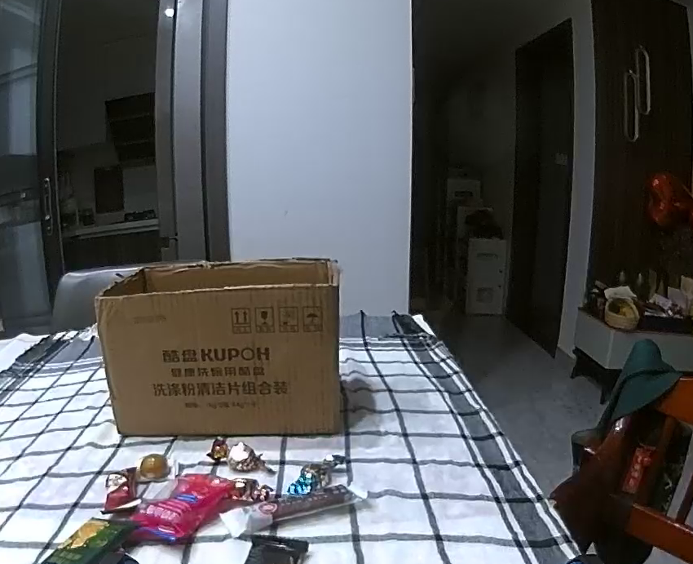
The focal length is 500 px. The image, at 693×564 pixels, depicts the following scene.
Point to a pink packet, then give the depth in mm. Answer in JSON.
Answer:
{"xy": [180, 508], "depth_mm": 321}

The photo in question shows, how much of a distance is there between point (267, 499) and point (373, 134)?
1415 millimetres

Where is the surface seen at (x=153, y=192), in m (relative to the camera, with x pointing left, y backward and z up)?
(1.535, -3.848, 0.788)

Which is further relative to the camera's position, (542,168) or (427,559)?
(542,168)

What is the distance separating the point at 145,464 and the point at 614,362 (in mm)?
2324

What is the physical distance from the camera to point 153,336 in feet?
1.466

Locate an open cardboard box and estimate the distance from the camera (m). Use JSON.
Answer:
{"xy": [223, 356], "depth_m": 0.454}

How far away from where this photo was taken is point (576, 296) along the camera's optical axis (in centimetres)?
263.9

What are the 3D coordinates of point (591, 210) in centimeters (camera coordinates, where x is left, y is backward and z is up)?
(-129.3, -247.4, 44.6)

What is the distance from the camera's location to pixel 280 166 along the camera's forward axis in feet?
5.291

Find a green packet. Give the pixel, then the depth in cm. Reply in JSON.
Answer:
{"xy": [77, 556], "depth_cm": 26.8}

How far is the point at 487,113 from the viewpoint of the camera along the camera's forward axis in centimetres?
375.1

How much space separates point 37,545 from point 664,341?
2.597m

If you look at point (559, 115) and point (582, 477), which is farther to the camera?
point (559, 115)

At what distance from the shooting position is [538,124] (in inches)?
126.48

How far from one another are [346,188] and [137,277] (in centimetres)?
114.7

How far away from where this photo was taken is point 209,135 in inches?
62.42

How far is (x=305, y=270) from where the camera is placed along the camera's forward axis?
1.926 feet

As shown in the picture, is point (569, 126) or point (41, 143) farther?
point (569, 126)

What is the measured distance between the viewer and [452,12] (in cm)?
341.2
